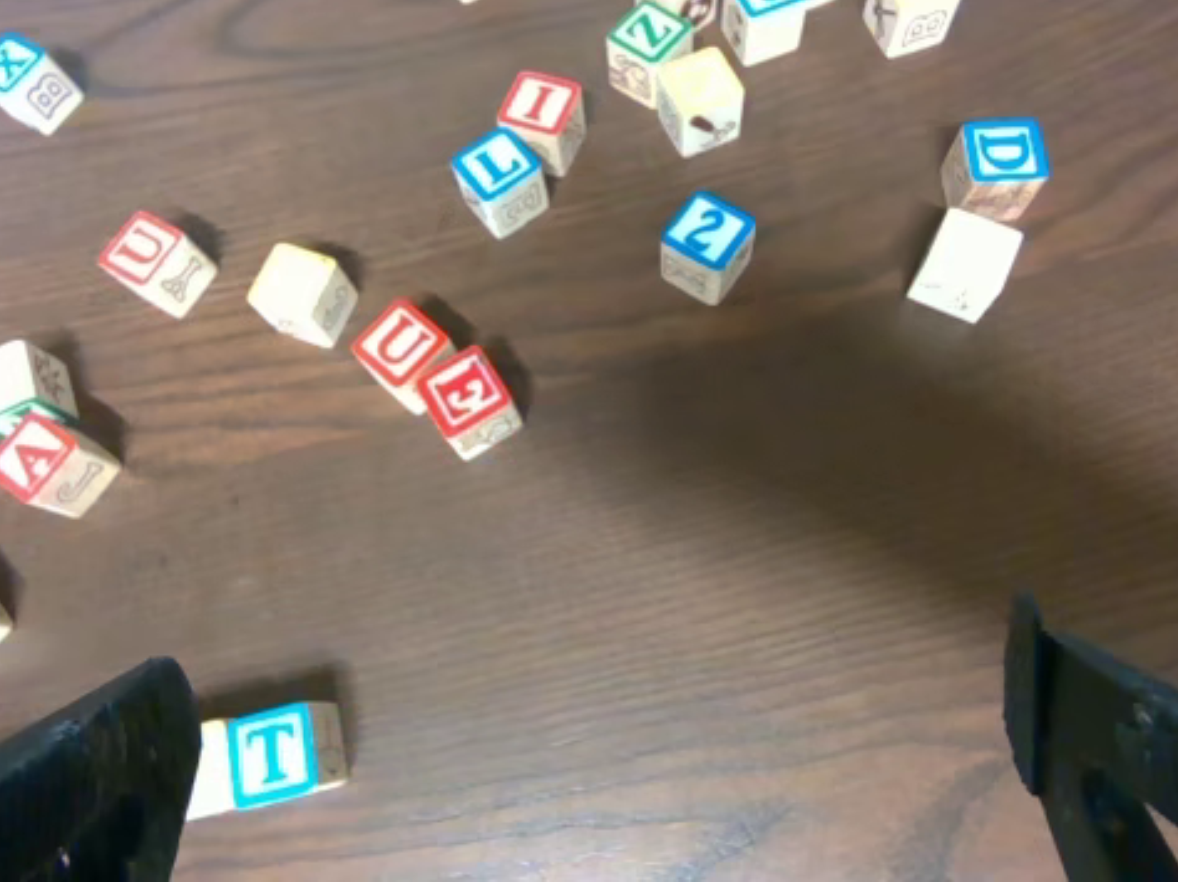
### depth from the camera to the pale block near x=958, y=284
32.1 centimeters

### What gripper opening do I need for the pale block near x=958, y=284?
3.1 centimeters

